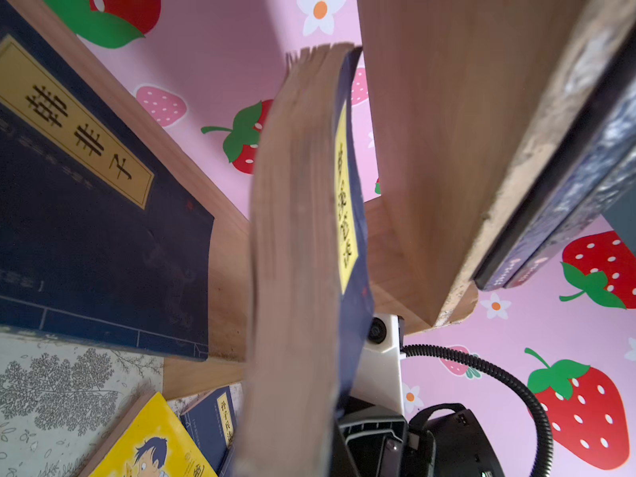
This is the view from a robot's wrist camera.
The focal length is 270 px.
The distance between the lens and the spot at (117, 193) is 16.1 cm.
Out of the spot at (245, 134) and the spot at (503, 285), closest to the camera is the spot at (503, 285).
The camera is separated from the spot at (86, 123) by 14.9 cm.
